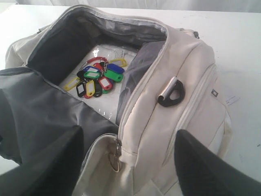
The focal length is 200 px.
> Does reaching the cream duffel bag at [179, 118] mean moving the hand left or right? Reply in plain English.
With the gripper as reference, the cream duffel bag at [179, 118] sits to the right.
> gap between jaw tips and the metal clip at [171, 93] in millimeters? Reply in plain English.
The Euclidean distance from the gripper fingertips to the metal clip at [171, 93] is 185 millimeters.
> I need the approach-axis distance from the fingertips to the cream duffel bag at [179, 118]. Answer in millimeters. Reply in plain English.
The along-axis distance from the fingertips to the cream duffel bag at [179, 118] works out to 142 millimeters.
